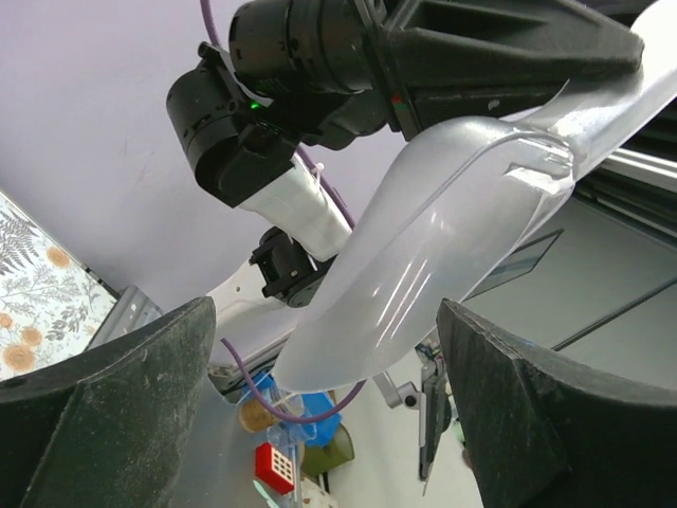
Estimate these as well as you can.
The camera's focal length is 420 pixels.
How far away from the fingertips is the translucent plastic scoop seen at [476, 184]? (Unit: centimetres) Tell me briefly.
Around 6.8 centimeters to the translucent plastic scoop seen at [476, 184].
